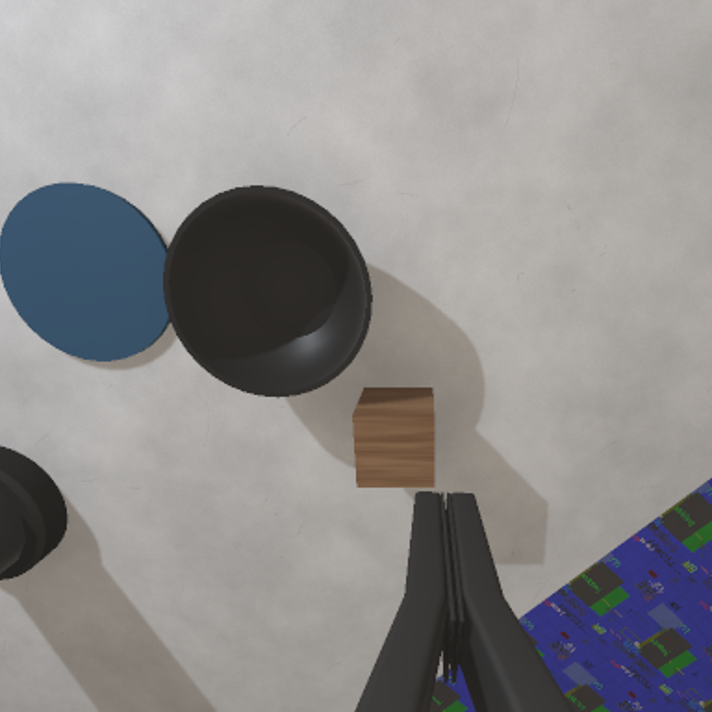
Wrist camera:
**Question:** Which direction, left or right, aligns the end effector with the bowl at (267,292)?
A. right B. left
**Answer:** B

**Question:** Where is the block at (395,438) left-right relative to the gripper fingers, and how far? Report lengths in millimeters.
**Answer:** left 16 mm

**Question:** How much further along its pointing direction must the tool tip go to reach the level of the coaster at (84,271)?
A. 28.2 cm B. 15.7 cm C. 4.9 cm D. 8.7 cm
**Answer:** B

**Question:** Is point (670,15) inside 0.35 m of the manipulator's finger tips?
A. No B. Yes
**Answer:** B

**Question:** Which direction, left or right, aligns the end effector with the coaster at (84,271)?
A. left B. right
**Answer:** A

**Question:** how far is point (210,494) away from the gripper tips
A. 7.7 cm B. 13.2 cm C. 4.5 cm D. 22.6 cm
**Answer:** D

